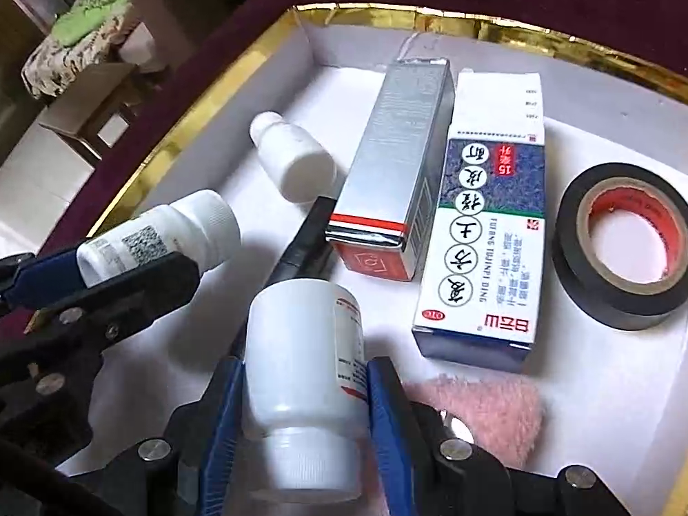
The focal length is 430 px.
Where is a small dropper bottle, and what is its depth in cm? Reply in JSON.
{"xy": [291, 153], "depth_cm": 16.0}
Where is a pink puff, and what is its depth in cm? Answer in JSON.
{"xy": [487, 410], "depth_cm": 10.5}
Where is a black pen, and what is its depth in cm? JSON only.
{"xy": [305, 244], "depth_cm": 15.9}
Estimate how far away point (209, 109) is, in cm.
19.2
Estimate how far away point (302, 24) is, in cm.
19.8
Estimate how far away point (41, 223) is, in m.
1.716
